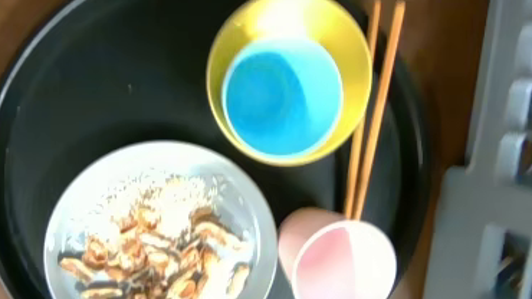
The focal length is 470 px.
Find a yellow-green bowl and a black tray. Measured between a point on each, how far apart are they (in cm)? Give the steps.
Yellow-green bowl: pixel (292, 12), depth ≈ 32.6 cm
Black tray: pixel (101, 91), depth ≈ 36.1 cm
Gap in the image plane ≈ 15.0 cm
Depth gap = 36.1 - 32.6 = 3.5 cm
Distance = √(gap in the image plane² + depth gap²) = √(15.0² + 3.5²) = 15.4 cm
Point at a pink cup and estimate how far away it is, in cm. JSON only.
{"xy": [337, 256], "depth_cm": 36.2}
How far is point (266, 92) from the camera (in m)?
0.351
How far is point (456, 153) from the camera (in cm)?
41.5
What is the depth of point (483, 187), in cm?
37.1
